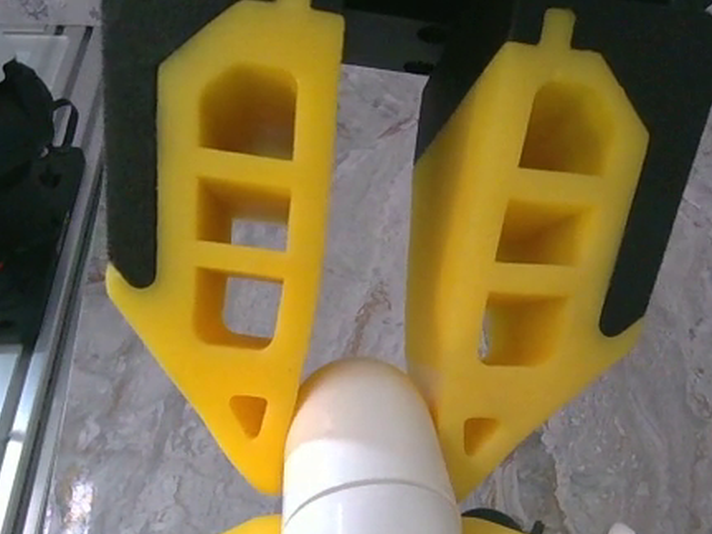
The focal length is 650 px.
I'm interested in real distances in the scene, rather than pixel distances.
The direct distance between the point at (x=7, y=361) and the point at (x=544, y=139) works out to 43.6 cm.
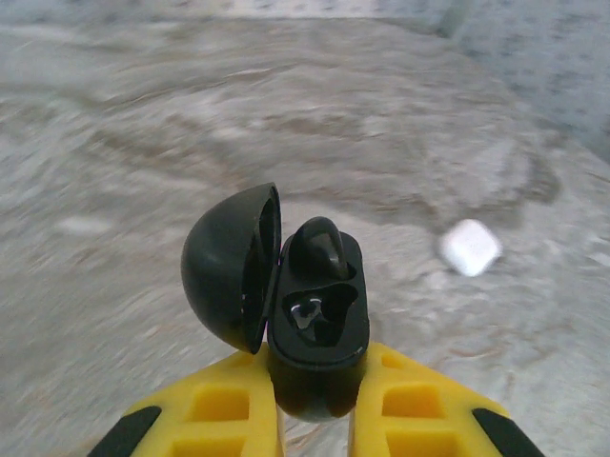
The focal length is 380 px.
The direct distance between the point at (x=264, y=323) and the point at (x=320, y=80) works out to 43.6 cm.
